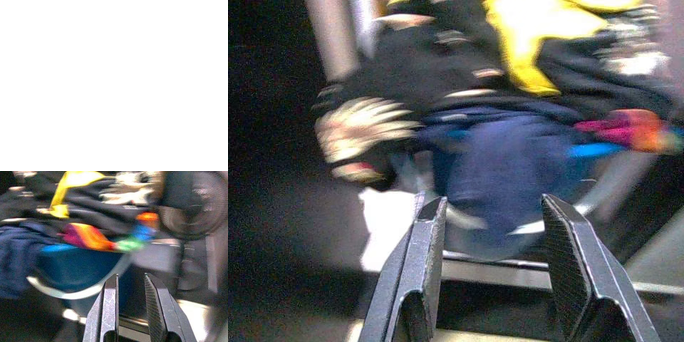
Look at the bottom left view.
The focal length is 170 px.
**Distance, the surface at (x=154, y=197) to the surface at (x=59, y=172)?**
8.9 inches

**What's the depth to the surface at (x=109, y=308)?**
3.0 inches

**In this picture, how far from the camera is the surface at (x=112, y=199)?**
12.2 inches

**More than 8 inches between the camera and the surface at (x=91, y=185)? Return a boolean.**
true

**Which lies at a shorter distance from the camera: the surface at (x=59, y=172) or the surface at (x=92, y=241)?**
the surface at (x=92, y=241)

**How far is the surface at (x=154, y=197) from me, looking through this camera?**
12.2 inches

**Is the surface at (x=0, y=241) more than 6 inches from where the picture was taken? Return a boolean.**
true

